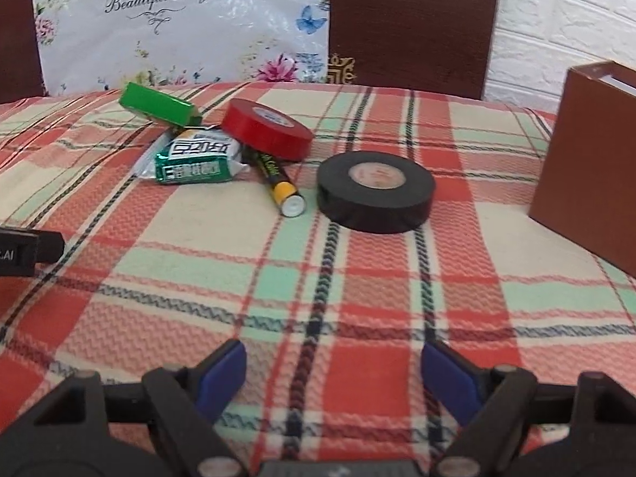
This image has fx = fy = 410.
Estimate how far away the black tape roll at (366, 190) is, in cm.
24.4
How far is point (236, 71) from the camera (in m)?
0.483
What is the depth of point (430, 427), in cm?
13.4
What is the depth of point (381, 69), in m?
0.469
